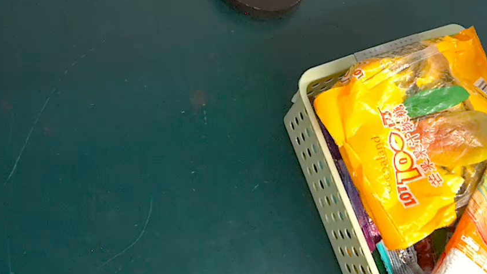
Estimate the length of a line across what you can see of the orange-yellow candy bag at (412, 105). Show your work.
Actual size ≈ 12.0 cm
Edges: (387, 55), (458, 195)
Apparent size = sqrt((458 - 387)^2 + (195 - 55)^2) = 157 px
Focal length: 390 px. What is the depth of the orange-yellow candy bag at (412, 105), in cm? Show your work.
Depth = focal length * actual size / apparent size = 390 * 12.0 / 157 = 29.8 cm
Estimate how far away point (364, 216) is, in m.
0.330
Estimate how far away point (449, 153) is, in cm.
31.6
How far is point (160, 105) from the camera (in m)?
0.367
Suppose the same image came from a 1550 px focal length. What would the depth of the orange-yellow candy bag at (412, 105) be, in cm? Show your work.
Depth = focal length * actual size / apparent size = 1550 * 12.0 / 157 = 118.5 cm
